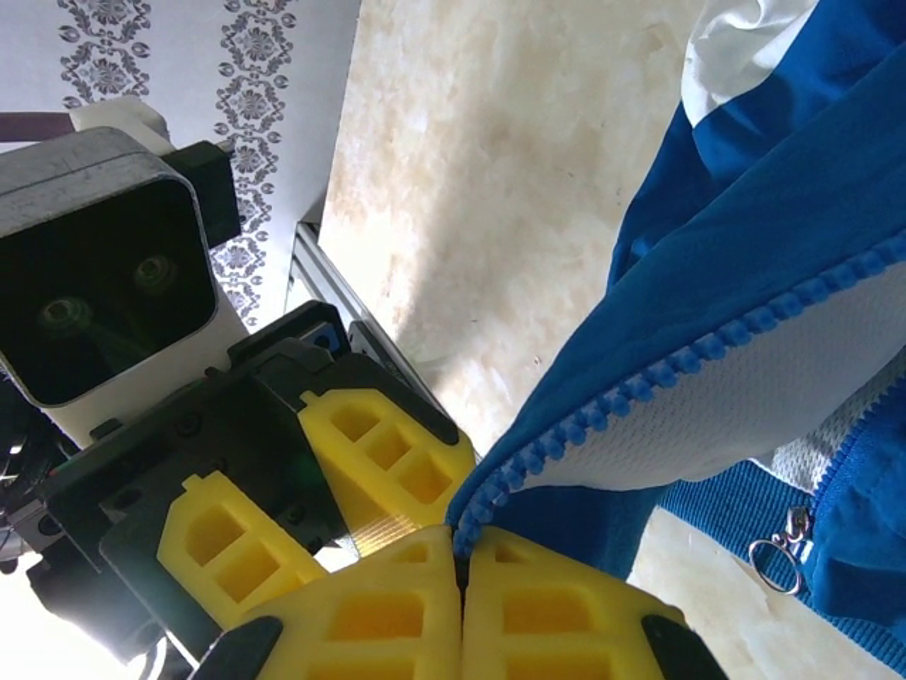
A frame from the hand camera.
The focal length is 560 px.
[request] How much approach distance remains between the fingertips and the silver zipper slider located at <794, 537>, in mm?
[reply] 79mm
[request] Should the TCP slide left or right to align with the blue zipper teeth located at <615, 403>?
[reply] right
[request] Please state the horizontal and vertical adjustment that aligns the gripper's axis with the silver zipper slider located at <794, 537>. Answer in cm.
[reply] right by 12.3cm, then down by 7.6cm
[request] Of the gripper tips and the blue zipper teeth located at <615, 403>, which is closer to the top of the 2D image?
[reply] the blue zipper teeth located at <615, 403>
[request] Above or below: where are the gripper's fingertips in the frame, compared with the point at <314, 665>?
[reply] above
